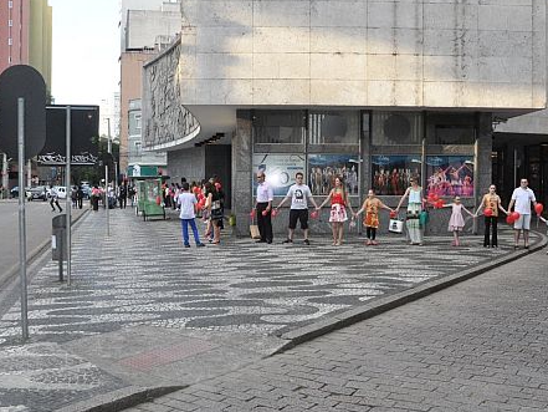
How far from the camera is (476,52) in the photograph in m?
19.9

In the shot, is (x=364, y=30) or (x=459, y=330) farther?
(x=364, y=30)

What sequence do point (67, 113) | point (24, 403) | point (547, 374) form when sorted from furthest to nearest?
point (67, 113) → point (547, 374) → point (24, 403)

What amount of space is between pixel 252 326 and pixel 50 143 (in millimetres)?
5240

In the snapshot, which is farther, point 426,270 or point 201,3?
point 201,3

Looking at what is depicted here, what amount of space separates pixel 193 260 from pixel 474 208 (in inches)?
394

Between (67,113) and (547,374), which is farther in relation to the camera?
(67,113)

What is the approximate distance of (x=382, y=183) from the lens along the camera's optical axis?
2105 cm

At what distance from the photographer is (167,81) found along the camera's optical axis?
40290mm

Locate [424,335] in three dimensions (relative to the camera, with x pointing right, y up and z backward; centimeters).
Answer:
(156, -134, -760)

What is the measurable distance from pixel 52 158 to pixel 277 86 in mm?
8381

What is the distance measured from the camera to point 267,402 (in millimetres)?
5255

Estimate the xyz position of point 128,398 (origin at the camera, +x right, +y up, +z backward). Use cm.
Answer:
(-101, -134, -515)

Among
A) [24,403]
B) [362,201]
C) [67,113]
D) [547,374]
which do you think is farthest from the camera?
[362,201]

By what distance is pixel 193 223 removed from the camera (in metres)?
18.1

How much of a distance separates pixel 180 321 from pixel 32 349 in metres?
1.77

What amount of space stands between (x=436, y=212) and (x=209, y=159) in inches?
756

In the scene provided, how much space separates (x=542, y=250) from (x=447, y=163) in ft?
15.1

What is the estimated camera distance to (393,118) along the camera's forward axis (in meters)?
21.1

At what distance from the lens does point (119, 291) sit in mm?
10425

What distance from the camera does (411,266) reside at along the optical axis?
1326 centimetres

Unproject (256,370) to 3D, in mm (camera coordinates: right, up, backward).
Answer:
(-145, -1367, -6136)

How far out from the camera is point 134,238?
2149 centimetres
